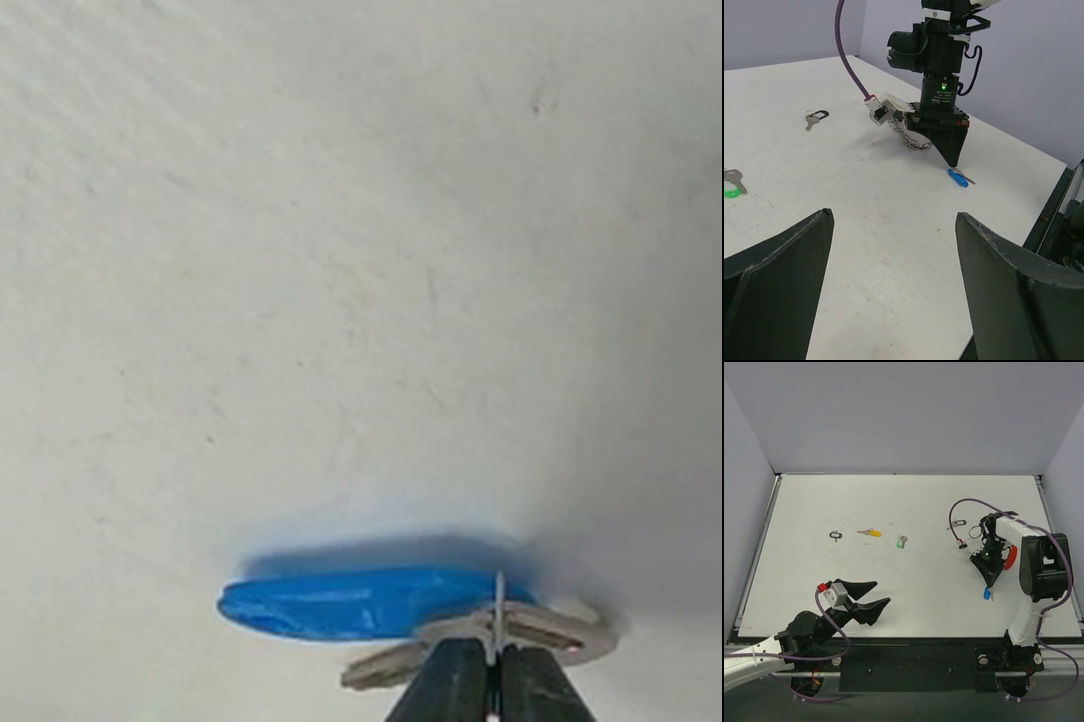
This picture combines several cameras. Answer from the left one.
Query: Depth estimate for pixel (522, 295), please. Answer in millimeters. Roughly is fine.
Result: 115
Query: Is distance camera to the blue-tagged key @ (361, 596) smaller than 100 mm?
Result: No
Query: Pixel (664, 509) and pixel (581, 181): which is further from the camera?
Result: pixel (664, 509)
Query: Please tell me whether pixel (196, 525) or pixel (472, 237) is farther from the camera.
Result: pixel (196, 525)
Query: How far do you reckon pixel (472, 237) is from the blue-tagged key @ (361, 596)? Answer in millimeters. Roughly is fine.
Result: 66
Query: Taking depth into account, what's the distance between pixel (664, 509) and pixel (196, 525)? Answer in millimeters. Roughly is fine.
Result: 67
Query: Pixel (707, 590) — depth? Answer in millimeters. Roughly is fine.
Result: 143
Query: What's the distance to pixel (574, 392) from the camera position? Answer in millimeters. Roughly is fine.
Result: 123
